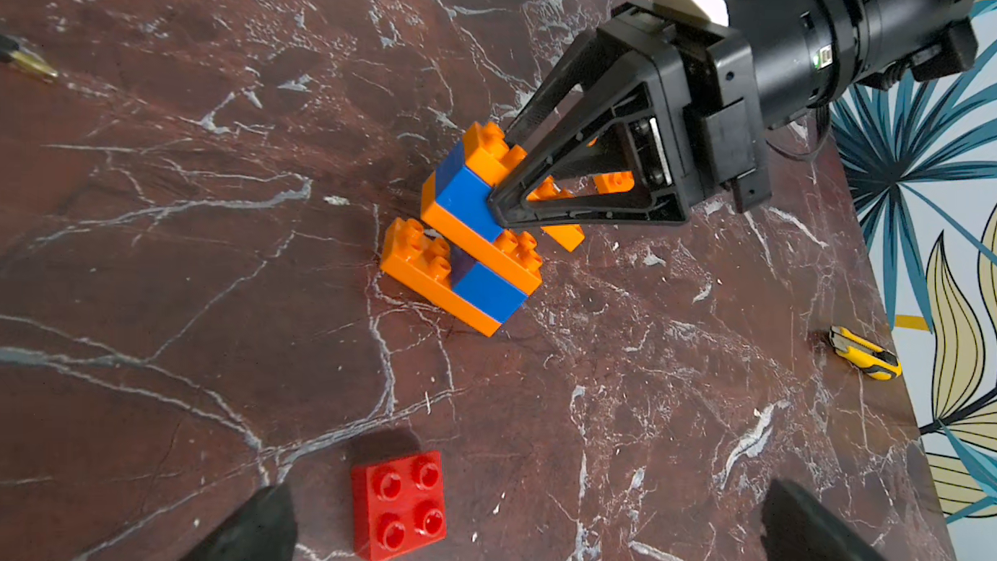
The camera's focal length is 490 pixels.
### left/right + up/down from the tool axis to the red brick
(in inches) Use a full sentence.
Pointing the fingers straight at the red brick calls for a shift of 1.9 inches to the left and 3.5 inches down.

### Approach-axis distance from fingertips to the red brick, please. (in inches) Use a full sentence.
The fingertips would come level with the red brick after a forward move of 2.4 inches.

